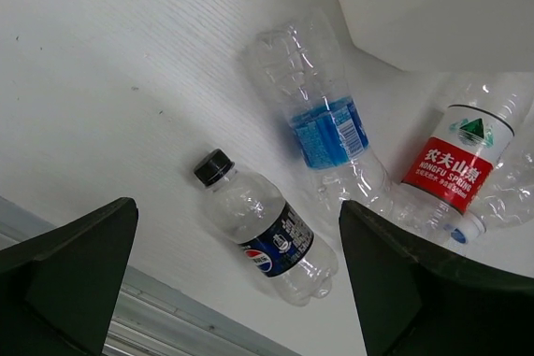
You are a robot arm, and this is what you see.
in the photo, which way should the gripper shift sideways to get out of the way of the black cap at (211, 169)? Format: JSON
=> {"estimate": "right"}
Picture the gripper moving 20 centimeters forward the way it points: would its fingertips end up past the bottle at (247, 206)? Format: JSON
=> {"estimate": true}
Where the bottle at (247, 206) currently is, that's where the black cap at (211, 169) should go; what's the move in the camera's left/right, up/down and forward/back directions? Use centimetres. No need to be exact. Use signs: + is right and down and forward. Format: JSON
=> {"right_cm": 3, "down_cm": 3, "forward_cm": 0}
